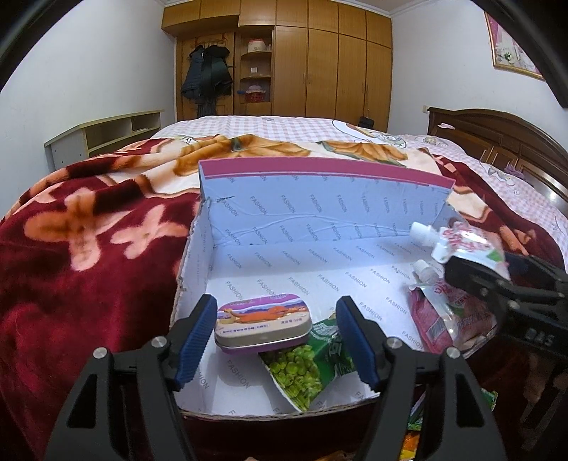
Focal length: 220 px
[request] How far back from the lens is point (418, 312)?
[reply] 0.14 m
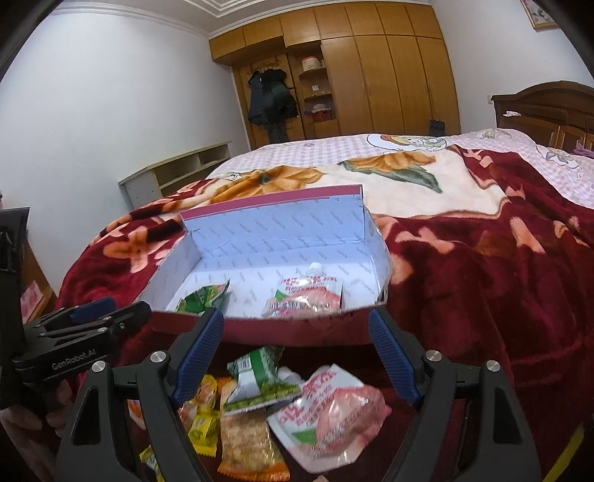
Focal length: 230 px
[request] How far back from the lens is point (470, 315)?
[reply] 0.15 m
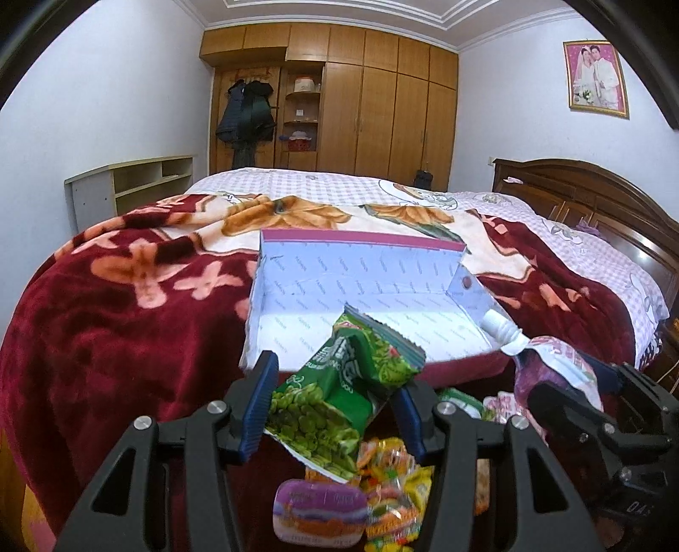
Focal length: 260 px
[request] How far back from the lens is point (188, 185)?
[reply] 1.83 m
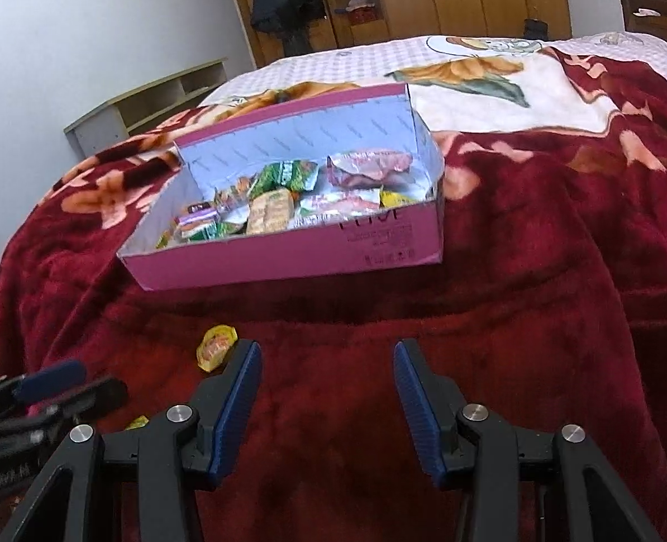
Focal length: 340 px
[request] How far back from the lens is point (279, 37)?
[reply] 2.81 m
